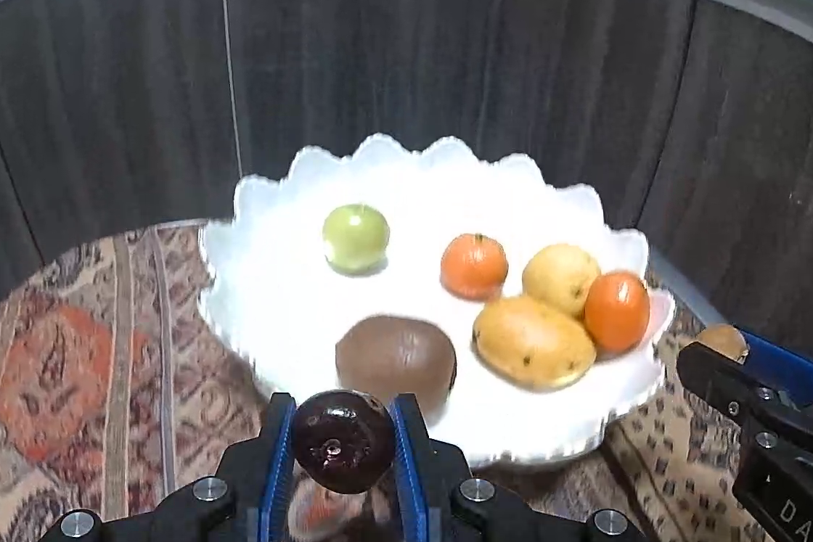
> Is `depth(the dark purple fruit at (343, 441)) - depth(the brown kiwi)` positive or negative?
Negative
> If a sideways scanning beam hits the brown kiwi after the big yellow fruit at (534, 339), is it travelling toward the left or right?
Left
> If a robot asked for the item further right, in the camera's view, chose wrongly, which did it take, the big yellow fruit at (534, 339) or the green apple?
The green apple
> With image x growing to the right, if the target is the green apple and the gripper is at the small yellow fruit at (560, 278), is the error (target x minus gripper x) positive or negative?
Negative
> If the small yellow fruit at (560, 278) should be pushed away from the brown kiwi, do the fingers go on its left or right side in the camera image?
Left
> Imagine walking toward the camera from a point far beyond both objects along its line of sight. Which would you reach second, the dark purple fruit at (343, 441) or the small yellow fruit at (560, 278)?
The dark purple fruit
